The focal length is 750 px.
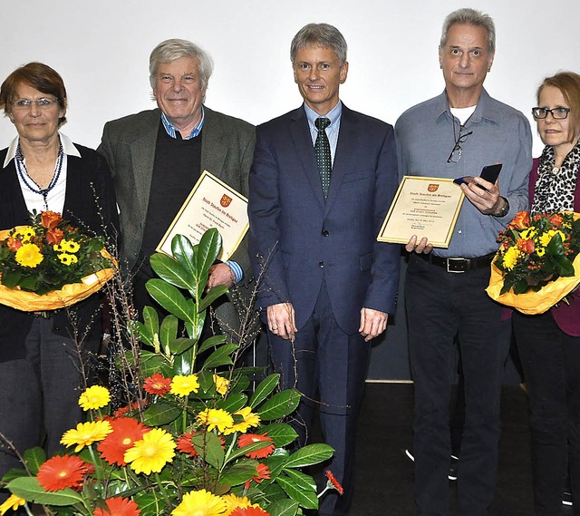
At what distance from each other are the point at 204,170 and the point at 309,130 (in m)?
0.48

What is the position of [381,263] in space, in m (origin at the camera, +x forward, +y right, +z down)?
(3.16, 0.39, 0.02)

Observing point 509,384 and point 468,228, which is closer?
point 468,228

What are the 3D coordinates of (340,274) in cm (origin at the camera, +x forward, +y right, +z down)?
(313, 21, 7)

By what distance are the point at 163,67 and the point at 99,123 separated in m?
1.67

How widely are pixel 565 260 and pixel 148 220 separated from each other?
1728 millimetres

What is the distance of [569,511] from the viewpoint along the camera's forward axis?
352cm

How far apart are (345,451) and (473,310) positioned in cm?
82

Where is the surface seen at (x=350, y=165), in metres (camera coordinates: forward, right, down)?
(3.12, 0.25, -0.39)

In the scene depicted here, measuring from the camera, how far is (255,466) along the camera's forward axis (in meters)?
1.39

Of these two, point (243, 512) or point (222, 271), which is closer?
point (243, 512)

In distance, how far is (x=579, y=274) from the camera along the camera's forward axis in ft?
9.08

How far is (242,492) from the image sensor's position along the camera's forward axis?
4.57 feet

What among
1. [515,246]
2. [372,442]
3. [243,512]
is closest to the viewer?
[243,512]

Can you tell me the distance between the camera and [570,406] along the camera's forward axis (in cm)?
311

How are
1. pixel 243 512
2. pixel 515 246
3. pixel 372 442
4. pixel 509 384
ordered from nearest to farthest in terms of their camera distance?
pixel 243 512, pixel 515 246, pixel 372 442, pixel 509 384

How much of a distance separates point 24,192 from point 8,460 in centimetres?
106

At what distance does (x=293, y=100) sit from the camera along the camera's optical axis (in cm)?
487

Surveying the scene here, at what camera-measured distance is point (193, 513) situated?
1209 millimetres

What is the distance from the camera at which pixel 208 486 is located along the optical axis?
4.37 ft

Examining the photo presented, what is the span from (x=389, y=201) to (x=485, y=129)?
1.72 ft

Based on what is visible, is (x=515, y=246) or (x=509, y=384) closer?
(x=515, y=246)

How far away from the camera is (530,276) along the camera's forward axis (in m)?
2.76
